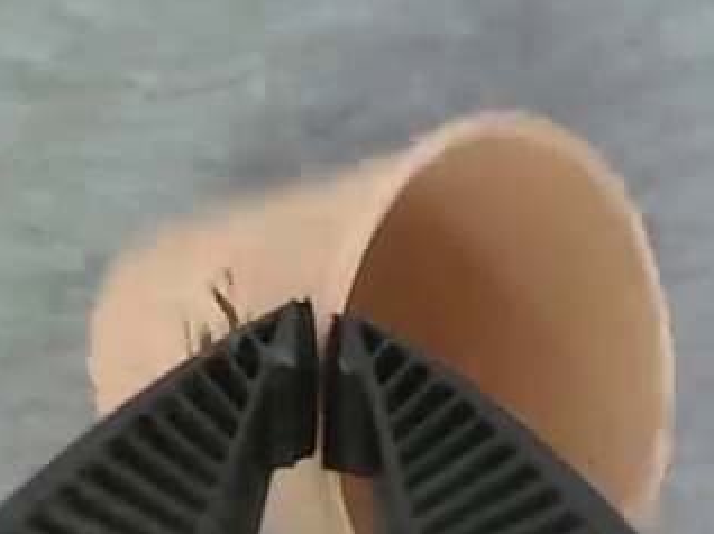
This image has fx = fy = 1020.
From where this photo was taken, how far away is the point at (x=30, y=140), in mm? Leave out the unit.
=> 260
What is the depth value of the point at (x=560, y=90), in mm? Leave out the unit.
=> 290
How far apart are the point at (x=176, y=225) and the point at (x=30, y=380) in real space, point to point, in mm? Leave out the unit.
=> 52
